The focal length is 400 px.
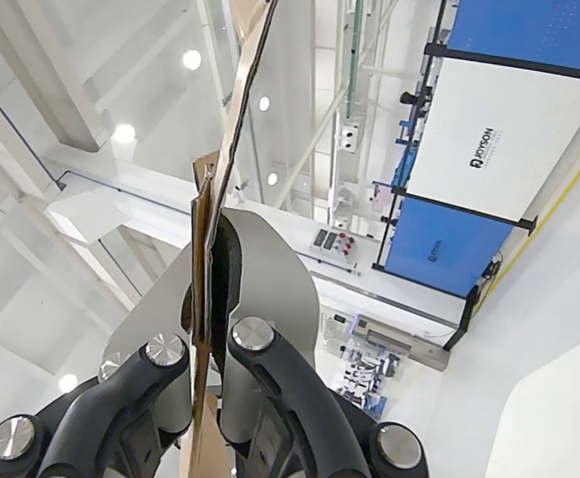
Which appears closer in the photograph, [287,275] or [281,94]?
[287,275]

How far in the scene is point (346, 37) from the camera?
5.044 metres

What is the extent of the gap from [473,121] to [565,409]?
10.058 ft

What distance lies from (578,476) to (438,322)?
401.8 centimetres

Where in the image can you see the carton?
(245,12)

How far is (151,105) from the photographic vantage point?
3844 millimetres

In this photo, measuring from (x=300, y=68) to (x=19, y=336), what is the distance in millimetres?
4490

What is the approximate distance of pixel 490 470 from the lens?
54.6 centimetres

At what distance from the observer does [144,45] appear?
11.638ft

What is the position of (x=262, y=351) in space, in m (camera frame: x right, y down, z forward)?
(-0.007, 0.024, 0.084)

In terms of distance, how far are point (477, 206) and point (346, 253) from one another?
1271mm

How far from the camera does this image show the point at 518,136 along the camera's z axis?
310.2 centimetres

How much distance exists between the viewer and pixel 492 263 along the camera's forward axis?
13.352 feet

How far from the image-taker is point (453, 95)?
3.031 m

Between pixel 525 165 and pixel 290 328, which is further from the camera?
pixel 525 165

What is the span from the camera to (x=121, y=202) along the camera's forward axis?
3094mm

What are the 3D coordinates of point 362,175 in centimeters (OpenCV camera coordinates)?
(92.6, -85.2, 595.1)

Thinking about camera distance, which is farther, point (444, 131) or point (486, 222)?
point (486, 222)
